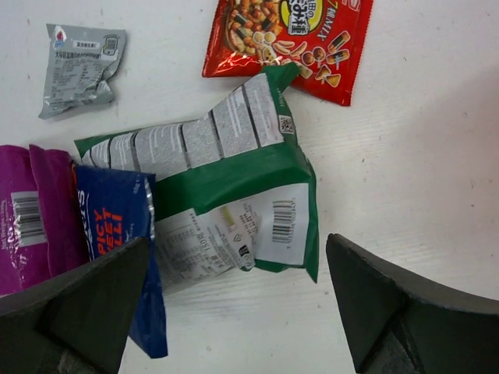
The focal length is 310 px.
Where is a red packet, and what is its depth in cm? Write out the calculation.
Pixel: (316, 34)
Edges: (213, 22), (361, 53)
Span in the image = sqrt((361 - 213)**2 + (53 - 22)**2) = 151 px
Real span ~ 14.1 cm
Depth = focal length * real span / span in the image = 310 * 14.1 / 151 = 28.9 cm
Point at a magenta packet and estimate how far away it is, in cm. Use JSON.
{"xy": [42, 239], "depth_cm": 26.6}
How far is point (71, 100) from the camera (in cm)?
31.6
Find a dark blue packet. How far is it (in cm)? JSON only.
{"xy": [115, 198], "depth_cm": 23.9}
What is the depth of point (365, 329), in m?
0.101
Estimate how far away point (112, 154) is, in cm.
27.0
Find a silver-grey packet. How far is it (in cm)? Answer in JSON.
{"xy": [86, 54], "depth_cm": 32.5}
